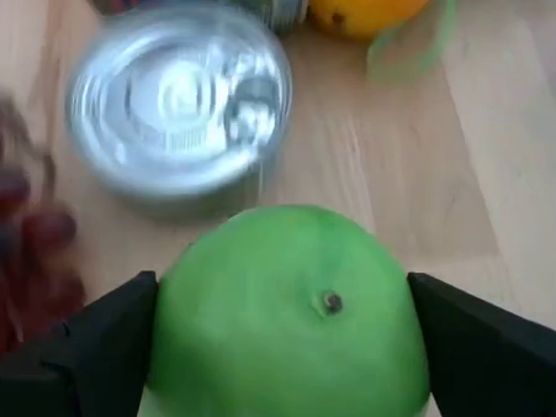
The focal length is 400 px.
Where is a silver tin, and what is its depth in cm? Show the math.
Location: (174, 100)
Edge pixels: (65, 107), (290, 107)
Size in the image = 290 - 65 = 225 px
Actual size: about 7.6 cm
Depth = focal length * actual size / size in the image = 400 * 7.6 / 225 = 13.5 cm
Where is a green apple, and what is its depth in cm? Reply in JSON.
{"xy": [287, 323], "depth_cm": 7.7}
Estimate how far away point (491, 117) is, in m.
0.167
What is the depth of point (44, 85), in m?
0.173
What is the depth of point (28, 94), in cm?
17.2
